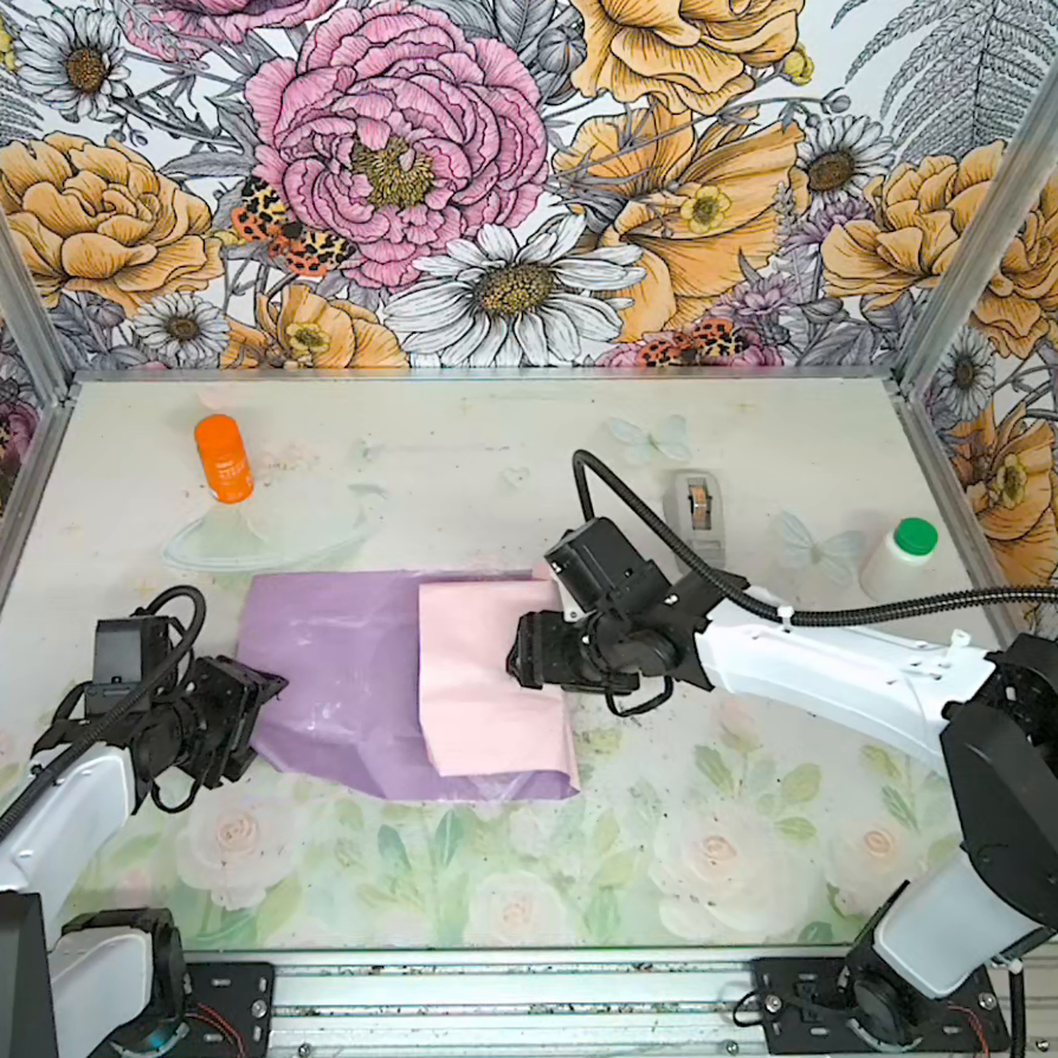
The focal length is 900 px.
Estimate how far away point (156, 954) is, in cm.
66.8
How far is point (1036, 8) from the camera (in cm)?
92.1
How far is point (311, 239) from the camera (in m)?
1.12
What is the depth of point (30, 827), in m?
0.52
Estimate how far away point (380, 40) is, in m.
0.94
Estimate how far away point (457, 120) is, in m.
1.00
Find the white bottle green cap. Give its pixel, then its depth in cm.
(915, 539), 94.3 cm
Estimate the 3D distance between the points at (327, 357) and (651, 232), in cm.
47.3
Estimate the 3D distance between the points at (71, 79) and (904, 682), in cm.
96.8
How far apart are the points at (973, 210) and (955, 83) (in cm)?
18.0
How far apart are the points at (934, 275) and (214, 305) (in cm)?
95.0
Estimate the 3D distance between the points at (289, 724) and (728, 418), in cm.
70.1
